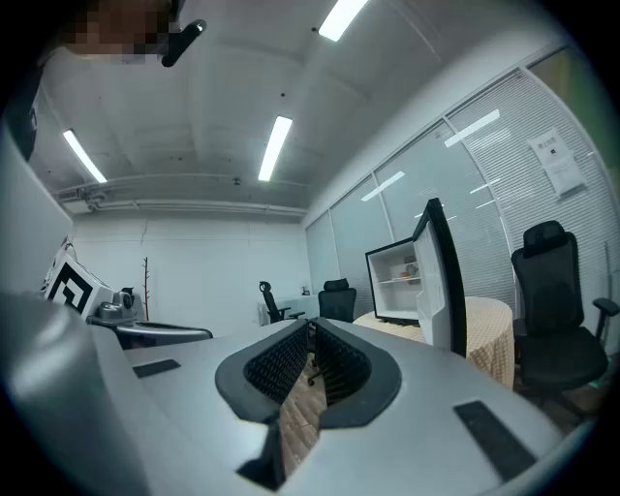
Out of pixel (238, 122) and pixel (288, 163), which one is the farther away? pixel (288, 163)
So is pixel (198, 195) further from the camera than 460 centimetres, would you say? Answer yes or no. no
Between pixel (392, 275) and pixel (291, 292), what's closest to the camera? pixel (392, 275)
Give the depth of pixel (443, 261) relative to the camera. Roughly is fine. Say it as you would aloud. twenty-eight centimetres
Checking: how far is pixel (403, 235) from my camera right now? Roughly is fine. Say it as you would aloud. one hundred forty-six centimetres
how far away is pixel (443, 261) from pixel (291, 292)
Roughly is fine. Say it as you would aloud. three hundred seventeen centimetres
